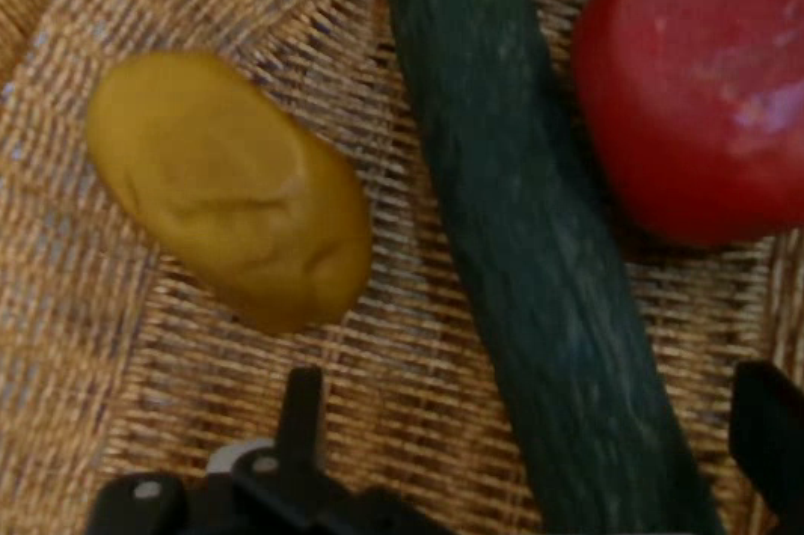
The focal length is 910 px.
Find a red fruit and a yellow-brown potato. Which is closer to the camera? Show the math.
Red fruit: pixel (724, 80), depth ~ 20.0 cm
Yellow-brown potato: pixel (233, 193), depth ~ 22.6 cm
Compare the depths: 20.0 < 22.6
Closer: red fruit
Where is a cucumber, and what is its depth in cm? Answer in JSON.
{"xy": [533, 267], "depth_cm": 21.9}
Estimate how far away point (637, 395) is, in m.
0.21
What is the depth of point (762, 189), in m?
0.20
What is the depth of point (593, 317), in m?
0.21
